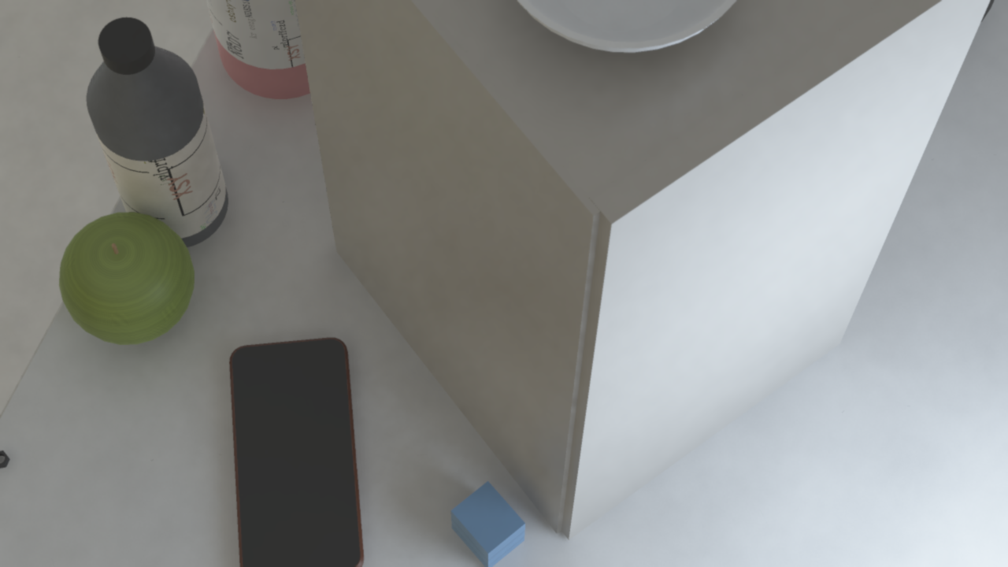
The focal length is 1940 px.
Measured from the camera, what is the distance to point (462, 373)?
115.4cm

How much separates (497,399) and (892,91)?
1.088ft

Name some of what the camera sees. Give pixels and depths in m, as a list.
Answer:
- bottle (156,132): 1.130 m

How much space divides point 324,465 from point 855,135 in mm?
441

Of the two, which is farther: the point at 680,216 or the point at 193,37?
the point at 193,37

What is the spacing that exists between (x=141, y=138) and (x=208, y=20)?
93.3cm

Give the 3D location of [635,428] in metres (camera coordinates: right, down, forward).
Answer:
(0.072, 0.080, 1.073)

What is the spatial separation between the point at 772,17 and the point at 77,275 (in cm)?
52.7

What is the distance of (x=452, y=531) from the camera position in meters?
1.19

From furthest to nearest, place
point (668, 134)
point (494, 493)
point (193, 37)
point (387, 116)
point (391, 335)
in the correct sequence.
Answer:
point (193, 37) > point (391, 335) > point (494, 493) > point (387, 116) > point (668, 134)

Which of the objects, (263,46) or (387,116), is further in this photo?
(263,46)

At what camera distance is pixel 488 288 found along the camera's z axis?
990mm

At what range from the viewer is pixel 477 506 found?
1.16m

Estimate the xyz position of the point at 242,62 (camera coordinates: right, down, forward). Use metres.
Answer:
(-0.172, -0.145, 1.277)

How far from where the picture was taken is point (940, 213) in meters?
1.28

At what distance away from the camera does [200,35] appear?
2.03m

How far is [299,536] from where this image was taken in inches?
46.33

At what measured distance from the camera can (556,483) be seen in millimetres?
1112
